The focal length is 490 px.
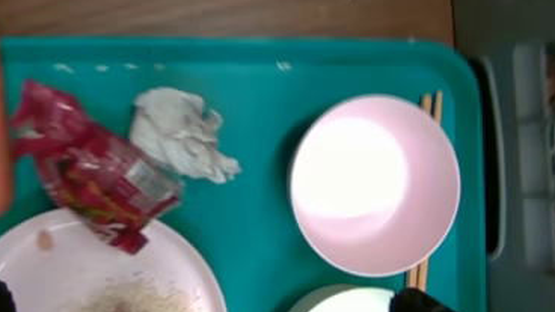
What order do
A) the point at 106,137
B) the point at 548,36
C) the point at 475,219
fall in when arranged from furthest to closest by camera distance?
the point at 475,219 → the point at 548,36 → the point at 106,137

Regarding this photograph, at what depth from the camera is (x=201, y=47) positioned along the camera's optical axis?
0.34 meters

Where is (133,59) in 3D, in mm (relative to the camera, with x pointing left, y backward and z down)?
(102, -335, -68)

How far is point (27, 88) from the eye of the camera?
0.30m

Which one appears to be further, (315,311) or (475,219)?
(475,219)

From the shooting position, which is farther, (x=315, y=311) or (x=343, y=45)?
(x=343, y=45)

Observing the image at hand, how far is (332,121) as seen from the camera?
34.6cm

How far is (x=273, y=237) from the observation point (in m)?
0.37

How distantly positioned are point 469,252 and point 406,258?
0.270 feet

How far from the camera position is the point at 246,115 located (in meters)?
0.36

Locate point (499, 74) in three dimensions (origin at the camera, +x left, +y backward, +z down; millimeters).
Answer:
(-157, -376, -59)

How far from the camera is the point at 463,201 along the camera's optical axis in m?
0.41

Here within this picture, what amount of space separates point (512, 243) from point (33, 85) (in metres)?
0.35

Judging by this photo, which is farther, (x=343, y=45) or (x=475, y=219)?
(x=475, y=219)

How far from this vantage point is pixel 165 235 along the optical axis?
1.094 feet

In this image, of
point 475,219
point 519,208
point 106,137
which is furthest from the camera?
point 475,219

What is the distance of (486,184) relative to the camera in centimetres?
40.4

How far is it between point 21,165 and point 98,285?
10.0cm

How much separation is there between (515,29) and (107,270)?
1.077ft

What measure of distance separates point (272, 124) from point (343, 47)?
77 millimetres

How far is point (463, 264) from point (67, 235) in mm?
302

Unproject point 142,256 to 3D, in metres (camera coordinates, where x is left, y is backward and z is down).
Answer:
(0.096, -0.341, 0.072)

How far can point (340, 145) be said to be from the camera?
0.36m
